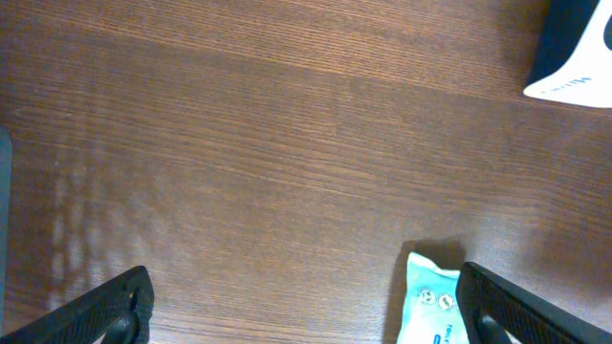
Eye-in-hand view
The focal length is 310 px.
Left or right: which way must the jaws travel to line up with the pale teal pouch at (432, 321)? right
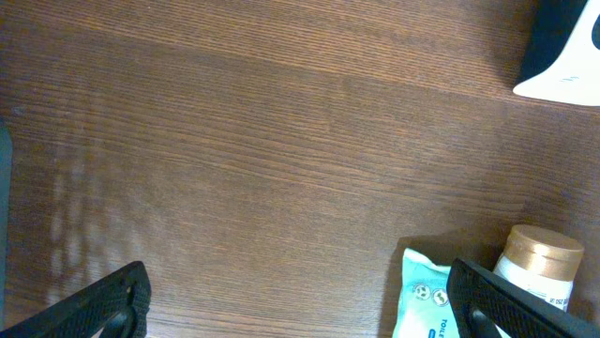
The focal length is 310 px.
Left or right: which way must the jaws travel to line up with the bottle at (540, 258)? right
